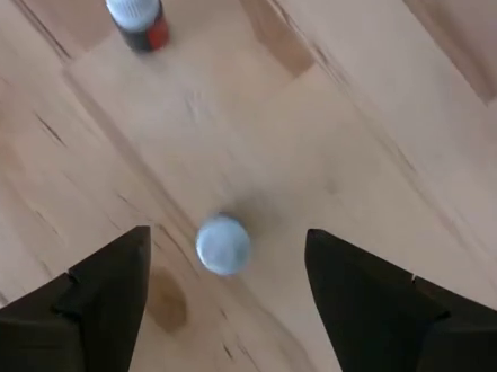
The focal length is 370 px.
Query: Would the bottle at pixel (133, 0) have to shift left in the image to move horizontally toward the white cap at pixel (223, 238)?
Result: No.
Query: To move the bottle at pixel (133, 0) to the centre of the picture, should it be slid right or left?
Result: Right.
